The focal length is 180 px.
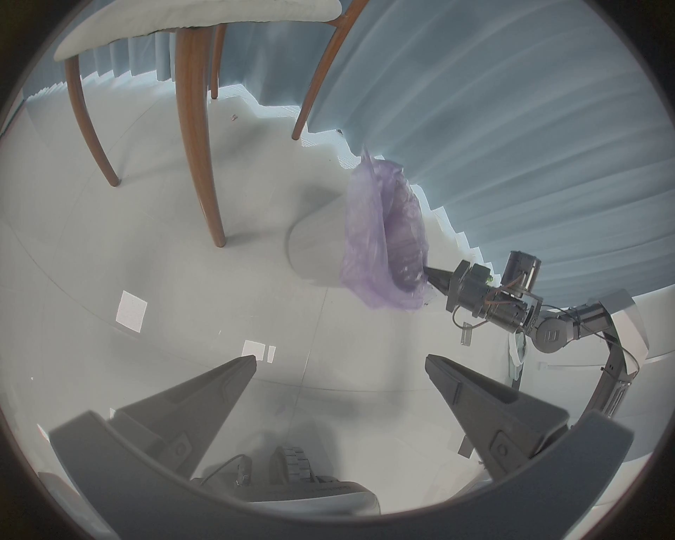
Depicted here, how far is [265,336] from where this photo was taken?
1.412 ft

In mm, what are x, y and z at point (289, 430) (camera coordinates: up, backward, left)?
(-455, -406, 138)

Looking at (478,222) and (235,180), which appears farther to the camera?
(478,222)

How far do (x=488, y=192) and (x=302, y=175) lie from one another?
70.4 centimetres

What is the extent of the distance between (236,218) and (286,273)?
0.631 ft

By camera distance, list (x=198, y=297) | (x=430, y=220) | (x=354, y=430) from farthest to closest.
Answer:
(x=430, y=220) → (x=354, y=430) → (x=198, y=297)

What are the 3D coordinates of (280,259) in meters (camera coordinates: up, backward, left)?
(0.029, -0.455, 0.146)

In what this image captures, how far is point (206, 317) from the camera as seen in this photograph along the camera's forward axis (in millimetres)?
364

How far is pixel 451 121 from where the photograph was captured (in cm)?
41.2

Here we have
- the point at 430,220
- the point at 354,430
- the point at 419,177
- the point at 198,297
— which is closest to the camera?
the point at 198,297

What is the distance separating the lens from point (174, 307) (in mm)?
331

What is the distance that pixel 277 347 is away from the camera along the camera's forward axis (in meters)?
0.45

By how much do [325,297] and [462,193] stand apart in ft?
2.22

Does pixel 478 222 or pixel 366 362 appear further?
pixel 478 222

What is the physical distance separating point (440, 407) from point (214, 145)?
4.423ft

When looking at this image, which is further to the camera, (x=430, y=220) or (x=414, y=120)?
(x=430, y=220)

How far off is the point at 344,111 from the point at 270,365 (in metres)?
0.79

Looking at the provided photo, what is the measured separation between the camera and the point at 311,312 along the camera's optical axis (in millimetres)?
508

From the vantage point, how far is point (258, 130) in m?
0.47

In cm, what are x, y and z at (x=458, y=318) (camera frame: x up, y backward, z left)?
(-23.9, -79.6, -60.4)

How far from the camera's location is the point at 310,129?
0.51 meters

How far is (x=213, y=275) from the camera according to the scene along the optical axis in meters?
0.38

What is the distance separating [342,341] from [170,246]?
53.3 centimetres
